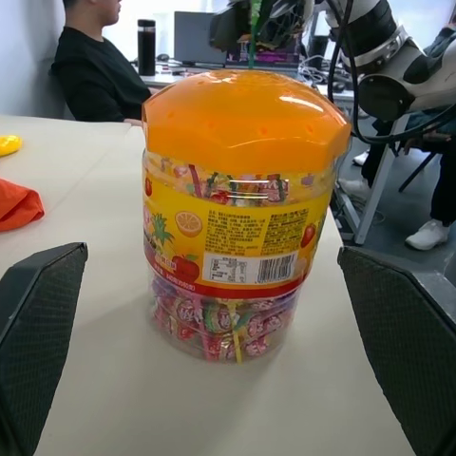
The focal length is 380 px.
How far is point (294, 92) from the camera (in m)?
0.210
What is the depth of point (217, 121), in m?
0.200
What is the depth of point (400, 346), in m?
0.073
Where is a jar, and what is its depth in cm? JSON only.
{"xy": [239, 218], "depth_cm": 20.8}
